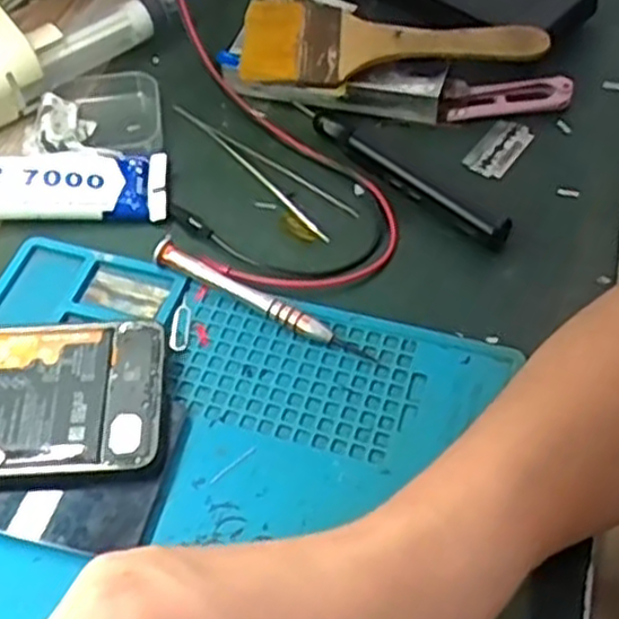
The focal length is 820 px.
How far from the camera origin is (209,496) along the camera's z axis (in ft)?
1.085

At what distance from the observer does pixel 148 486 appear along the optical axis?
1.079ft

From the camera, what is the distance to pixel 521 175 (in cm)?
43.3

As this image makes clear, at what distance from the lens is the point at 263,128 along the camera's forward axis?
1.518 ft

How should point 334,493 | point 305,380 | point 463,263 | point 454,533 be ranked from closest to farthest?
point 454,533 < point 334,493 < point 305,380 < point 463,263

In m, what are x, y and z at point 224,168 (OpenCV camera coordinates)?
(-0.046, -0.076, 0.445)

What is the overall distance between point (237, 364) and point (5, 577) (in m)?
0.127

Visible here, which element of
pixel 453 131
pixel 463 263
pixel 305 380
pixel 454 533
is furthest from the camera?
pixel 453 131

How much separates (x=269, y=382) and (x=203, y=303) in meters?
0.054

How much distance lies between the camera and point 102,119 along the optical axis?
46.8 cm

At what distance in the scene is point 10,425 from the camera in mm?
337

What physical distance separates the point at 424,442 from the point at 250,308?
3.98 inches

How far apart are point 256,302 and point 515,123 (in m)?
0.181

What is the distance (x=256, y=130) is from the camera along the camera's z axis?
0.460 m

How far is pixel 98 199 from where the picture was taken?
0.415 m

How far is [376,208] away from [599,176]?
114mm

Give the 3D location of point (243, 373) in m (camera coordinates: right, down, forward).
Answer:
(-0.029, 0.028, 0.366)

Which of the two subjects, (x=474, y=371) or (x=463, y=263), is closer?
(x=474, y=371)

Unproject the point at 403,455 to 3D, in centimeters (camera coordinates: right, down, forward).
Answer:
(3.8, 5.9, 33.7)

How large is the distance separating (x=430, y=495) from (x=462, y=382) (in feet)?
0.423

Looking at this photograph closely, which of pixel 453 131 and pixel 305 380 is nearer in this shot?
pixel 305 380

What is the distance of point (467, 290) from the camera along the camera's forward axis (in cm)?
38.7
